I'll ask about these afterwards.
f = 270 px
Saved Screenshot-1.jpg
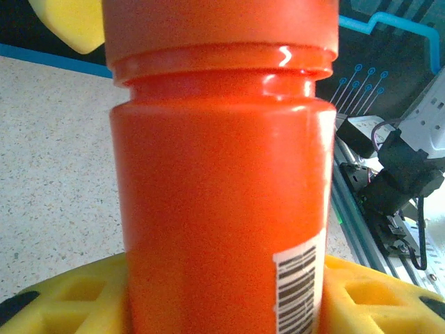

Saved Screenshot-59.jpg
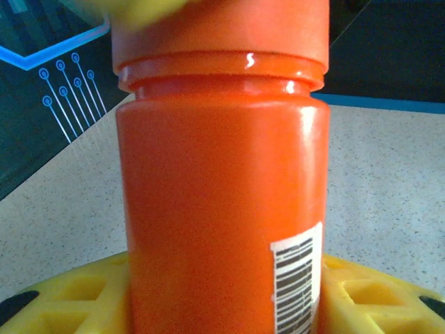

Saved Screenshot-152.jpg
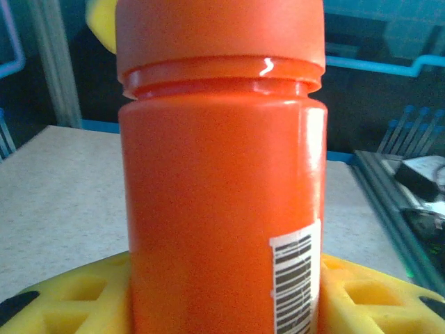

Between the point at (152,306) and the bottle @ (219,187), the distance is 3.1 centimetres.
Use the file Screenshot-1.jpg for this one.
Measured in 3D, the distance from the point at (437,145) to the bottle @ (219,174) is 40.3 centimetres.
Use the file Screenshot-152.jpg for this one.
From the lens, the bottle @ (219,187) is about 5.0 centimetres away.
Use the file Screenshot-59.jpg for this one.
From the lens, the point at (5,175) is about 39.8 centimetres away.
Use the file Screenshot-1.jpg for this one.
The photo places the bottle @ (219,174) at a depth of 4.8 centimetres.
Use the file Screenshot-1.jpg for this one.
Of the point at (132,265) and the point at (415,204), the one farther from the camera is the point at (415,204).
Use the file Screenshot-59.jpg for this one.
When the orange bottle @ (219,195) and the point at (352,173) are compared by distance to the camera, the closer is the orange bottle @ (219,195).
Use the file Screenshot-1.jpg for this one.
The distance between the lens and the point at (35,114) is 42.9 centimetres.
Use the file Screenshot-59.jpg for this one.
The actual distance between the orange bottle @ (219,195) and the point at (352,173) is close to 38.9 centimetres.
